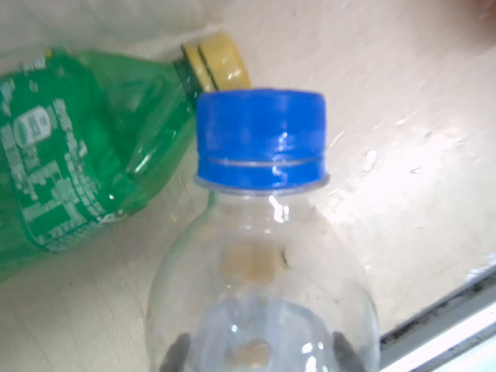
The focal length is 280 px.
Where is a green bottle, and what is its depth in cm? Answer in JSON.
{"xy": [63, 150], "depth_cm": 9.5}
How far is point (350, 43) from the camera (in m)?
0.12
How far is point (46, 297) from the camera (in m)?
0.15
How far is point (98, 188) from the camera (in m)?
0.10
